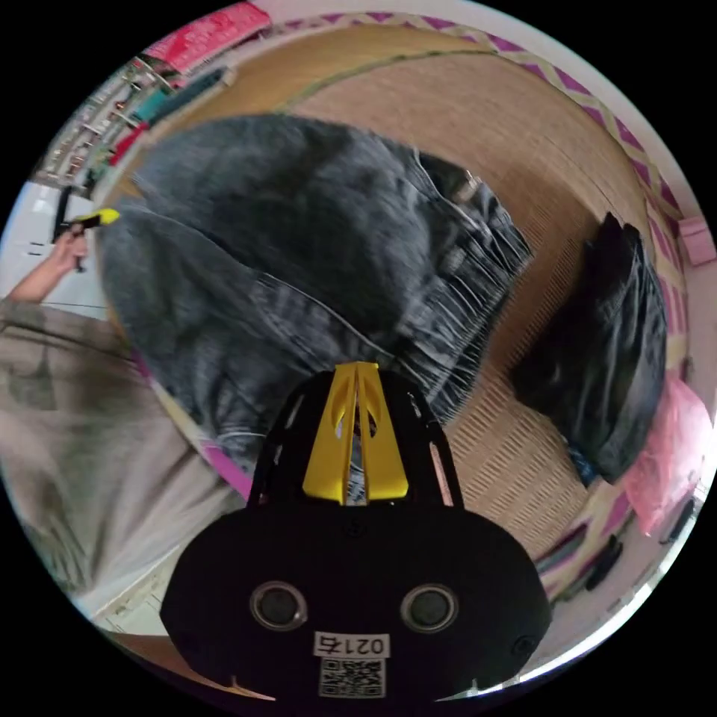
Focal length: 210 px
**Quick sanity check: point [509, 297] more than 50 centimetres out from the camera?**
No

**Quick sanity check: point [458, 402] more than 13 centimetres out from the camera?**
Yes

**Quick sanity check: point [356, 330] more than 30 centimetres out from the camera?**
No

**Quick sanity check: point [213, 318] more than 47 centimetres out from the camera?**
No

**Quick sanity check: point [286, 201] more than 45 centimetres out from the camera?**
No

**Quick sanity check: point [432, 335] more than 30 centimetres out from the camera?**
No

